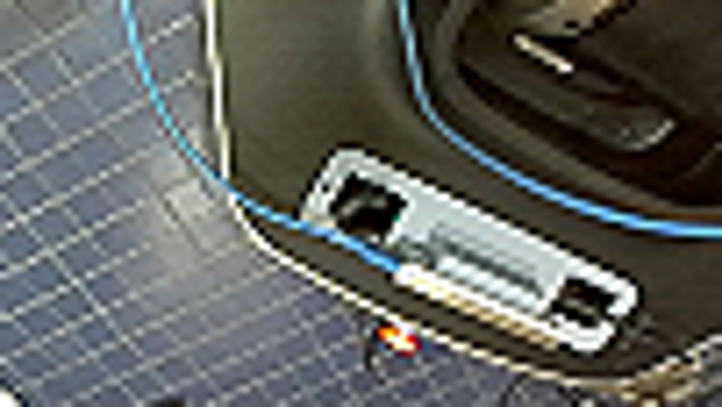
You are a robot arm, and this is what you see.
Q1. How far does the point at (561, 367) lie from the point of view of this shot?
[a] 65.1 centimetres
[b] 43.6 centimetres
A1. [b] 43.6 centimetres

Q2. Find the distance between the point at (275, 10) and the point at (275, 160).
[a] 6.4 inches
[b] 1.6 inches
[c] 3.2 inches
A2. [c] 3.2 inches

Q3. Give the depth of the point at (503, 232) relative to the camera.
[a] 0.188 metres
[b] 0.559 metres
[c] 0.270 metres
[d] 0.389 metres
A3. [d] 0.389 metres

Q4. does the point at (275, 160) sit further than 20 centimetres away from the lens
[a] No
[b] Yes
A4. [b] Yes

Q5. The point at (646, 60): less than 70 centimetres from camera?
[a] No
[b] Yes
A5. [b] Yes

